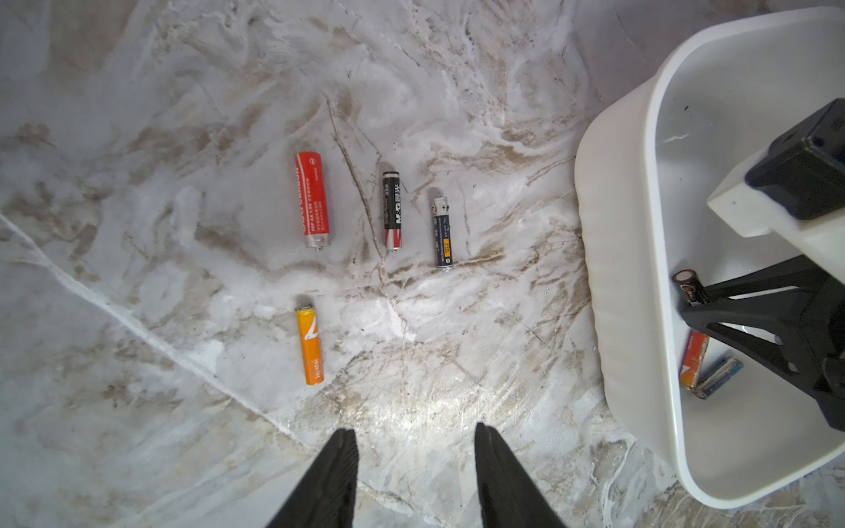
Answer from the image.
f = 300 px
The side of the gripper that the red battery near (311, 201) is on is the left.
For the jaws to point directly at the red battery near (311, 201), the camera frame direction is up.
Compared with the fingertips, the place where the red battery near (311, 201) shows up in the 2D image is higher.
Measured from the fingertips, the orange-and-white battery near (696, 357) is 10 in away.
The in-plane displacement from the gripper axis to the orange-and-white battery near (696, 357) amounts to 9 in to the right and 3 in down.
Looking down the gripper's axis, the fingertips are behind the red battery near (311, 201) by 4 in.
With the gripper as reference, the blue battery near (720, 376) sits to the right.
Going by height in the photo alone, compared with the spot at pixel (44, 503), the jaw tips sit higher.
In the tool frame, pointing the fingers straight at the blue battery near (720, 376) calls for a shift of 10 in to the right and 3 in down.
